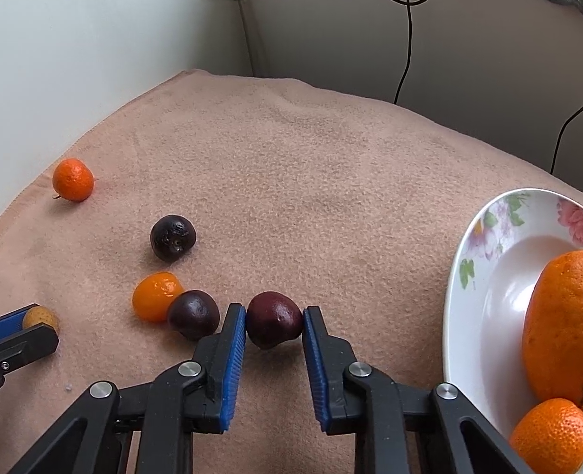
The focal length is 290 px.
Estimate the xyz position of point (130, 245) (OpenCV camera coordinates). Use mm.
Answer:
(-104, 5, 168)

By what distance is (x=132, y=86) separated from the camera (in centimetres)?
28.7

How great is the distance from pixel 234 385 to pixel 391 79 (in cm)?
39.1

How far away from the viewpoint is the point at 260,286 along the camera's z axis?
0.146m

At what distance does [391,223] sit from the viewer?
0.161m

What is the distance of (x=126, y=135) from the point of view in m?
0.256

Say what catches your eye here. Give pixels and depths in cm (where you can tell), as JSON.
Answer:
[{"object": "blanket-covered desk", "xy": [291, 168], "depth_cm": 19.5}, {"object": "wall", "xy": [39, 82]}, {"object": "dark wrinkled fruit", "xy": [172, 238], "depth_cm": 15.3}, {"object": "small mandarin", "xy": [550, 439]}, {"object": "flowered plate", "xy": [469, 245], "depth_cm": 11.3}, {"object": "dark red plum", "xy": [273, 323], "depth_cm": 11.3}]

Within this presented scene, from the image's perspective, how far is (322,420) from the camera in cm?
6.7

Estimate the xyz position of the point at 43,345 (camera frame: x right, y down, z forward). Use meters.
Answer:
(-0.134, 0.060, 0.108)

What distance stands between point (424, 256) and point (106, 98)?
355 millimetres

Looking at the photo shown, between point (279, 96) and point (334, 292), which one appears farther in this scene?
point (279, 96)

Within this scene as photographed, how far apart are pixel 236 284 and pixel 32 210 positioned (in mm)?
236

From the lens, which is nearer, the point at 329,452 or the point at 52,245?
the point at 329,452

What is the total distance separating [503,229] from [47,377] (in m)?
0.268

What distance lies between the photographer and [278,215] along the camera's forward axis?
6.78 inches

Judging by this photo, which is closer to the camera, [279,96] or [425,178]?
[425,178]

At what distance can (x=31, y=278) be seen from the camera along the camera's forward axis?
0.513 ft

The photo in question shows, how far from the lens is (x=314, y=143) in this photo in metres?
0.210
